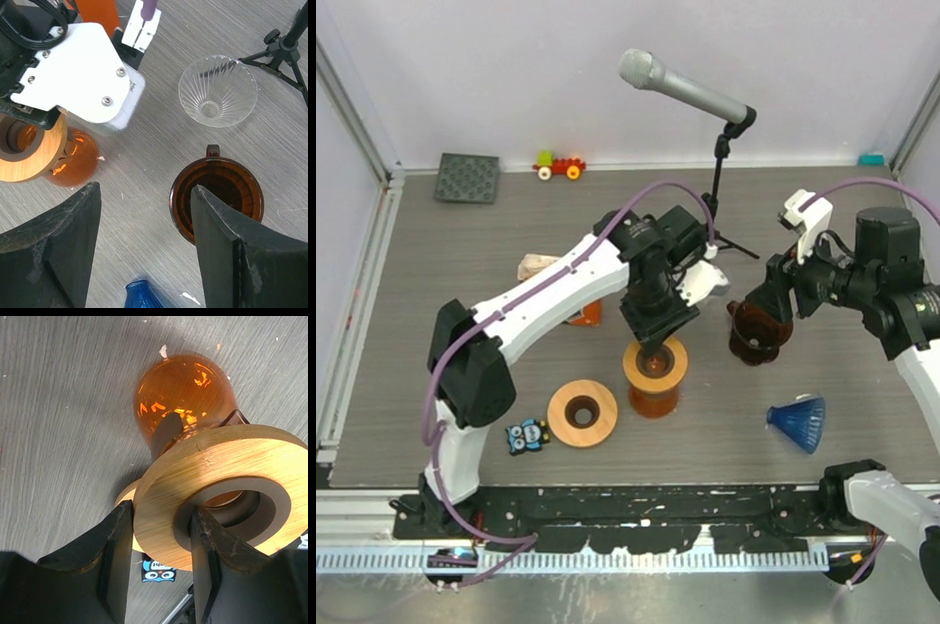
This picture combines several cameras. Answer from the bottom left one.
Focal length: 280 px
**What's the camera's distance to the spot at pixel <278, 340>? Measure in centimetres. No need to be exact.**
About 23 centimetres

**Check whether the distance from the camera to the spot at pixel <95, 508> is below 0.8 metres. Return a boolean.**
True

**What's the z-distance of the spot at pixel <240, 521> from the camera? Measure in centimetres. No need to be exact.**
About 16 centimetres

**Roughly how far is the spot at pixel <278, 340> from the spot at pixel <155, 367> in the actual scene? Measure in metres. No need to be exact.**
About 0.11 metres

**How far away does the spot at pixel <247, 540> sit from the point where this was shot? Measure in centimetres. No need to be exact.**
About 15 centimetres

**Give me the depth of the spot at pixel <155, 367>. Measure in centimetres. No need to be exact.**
About 23 centimetres

